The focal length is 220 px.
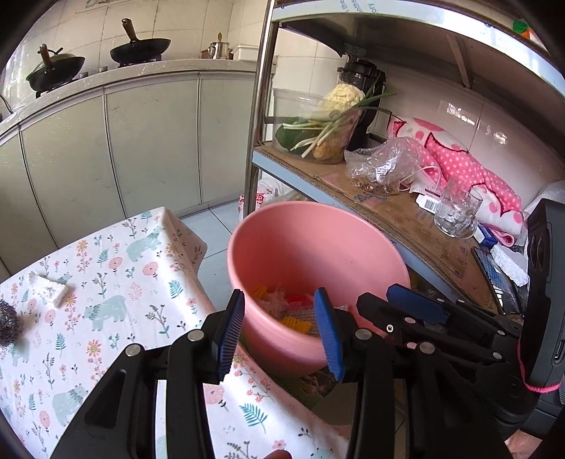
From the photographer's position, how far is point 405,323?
3.98 inches

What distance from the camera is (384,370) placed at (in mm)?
57

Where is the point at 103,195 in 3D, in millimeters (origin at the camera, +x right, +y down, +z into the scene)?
(-743, -189, 671)

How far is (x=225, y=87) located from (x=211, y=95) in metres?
0.076

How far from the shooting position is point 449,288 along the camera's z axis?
26.2cm

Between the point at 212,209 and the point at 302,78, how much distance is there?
81.7 centimetres

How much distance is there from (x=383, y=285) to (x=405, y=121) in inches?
19.97

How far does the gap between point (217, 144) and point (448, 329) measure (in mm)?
1054

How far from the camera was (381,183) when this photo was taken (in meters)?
0.361

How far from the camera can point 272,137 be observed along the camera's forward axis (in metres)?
0.494

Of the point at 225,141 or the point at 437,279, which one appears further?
the point at 225,141

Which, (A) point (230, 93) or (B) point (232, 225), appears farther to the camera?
(B) point (232, 225)

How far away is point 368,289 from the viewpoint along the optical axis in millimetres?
324

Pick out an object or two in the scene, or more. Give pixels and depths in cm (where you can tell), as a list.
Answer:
- floral counter (116, 267): 22.8 cm
- white foam block (47, 289)
- steel scourer (9, 323)

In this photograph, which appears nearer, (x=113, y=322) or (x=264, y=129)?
(x=113, y=322)

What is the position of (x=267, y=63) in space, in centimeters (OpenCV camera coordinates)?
(-3.2, -42.2, 39.2)

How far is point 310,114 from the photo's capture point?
0.407m

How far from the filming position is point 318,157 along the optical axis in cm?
45.9
